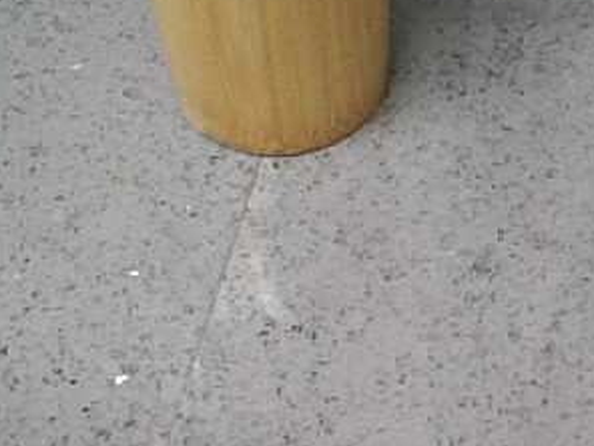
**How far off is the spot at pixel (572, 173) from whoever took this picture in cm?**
Roughly 34.2 cm.

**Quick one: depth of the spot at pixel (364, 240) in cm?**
Roughly 33.3 cm.

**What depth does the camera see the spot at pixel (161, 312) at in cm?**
Roughly 32.5 cm.

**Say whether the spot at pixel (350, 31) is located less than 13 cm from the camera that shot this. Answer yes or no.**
No.

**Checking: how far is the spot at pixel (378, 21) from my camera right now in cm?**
Roughly 33.3 cm.

